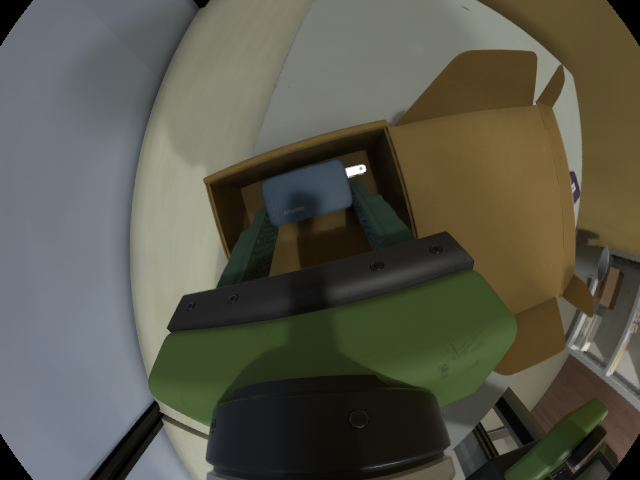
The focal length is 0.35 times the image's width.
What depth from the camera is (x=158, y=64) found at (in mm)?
186

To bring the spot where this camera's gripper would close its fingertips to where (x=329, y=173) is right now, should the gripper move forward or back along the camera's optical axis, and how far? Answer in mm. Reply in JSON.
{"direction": "back", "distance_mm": 24}

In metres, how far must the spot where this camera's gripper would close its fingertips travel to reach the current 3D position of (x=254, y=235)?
0.061

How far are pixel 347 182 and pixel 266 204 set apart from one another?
0.063 metres

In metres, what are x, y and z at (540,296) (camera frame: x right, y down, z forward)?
(0.181, 0.046, 0.118)

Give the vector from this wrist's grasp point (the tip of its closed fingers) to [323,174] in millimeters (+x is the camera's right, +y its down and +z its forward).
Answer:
(9, -21, -23)

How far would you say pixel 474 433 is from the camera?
40.9 cm

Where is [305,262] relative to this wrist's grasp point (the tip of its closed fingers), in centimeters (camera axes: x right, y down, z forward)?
(-0.7, 4.7, 2.1)

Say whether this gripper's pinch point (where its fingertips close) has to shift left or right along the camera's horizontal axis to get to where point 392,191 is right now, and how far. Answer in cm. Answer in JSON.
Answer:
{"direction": "right", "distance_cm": 6.1}

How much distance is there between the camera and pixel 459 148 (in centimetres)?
11.8

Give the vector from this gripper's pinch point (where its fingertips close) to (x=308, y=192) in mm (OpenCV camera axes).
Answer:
(-2, -8, -21)

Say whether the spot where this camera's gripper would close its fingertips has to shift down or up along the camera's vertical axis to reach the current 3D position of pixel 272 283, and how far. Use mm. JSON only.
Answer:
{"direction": "down", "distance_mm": 42}

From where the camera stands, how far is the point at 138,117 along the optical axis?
19.9cm

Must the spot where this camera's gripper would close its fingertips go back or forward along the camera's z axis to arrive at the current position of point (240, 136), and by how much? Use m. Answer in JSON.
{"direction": "forward", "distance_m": 0.034}

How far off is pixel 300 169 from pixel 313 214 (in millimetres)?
35

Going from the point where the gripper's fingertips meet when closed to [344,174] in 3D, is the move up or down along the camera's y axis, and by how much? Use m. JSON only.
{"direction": "up", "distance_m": 0.021}

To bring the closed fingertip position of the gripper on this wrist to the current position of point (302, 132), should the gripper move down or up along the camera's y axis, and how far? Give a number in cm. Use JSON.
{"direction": "up", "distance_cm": 7.1}

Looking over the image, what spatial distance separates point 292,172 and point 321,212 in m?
0.037

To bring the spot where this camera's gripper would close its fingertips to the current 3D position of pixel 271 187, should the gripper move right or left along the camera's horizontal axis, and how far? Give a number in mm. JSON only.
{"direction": "left", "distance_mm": 30}

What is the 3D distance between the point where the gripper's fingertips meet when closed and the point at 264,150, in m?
0.072
